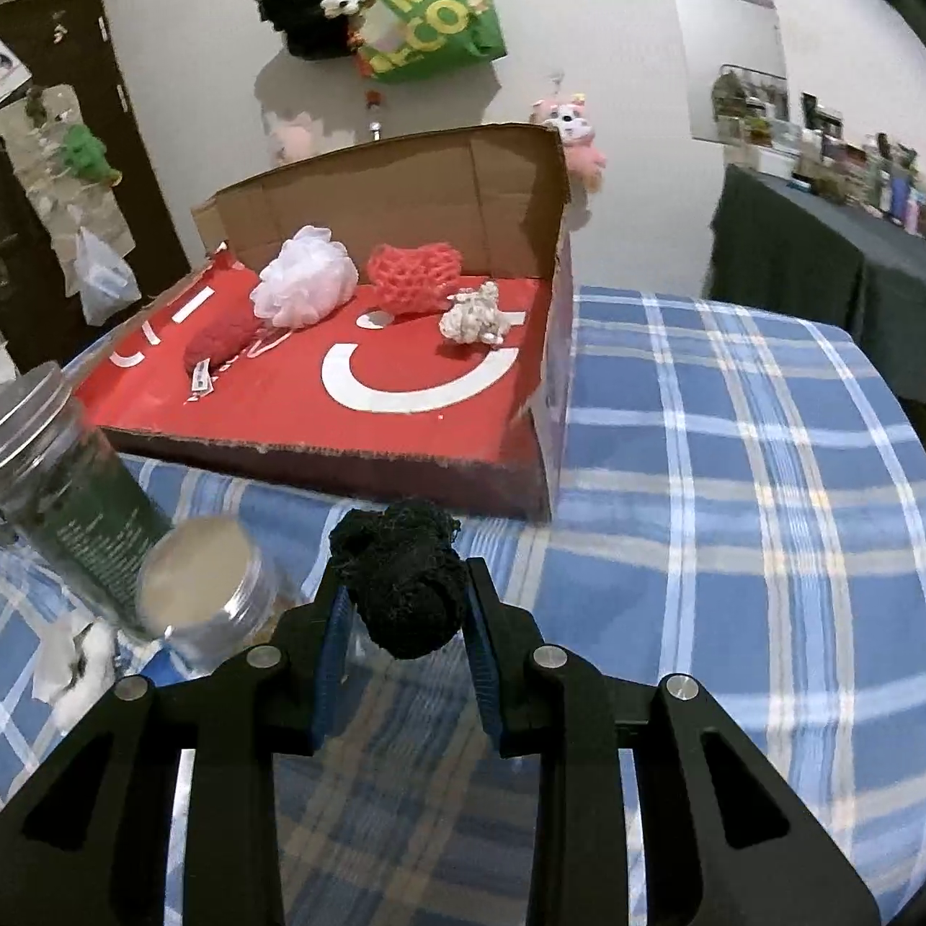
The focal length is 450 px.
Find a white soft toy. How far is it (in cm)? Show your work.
Pixel: (476, 318)
Edges: (439, 329), (501, 311)
Span in the image = √((501 - 439)² + (329 - 311)²) = 65 px
Real span ≈ 4.1 cm
Depth = focal length · real span / span in the image = 450 · 4.1 / 65 = 28.4 cm
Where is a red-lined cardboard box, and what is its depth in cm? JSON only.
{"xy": [352, 406], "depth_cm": 27.0}
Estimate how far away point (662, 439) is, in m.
0.201
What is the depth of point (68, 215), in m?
0.946
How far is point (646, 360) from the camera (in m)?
0.250
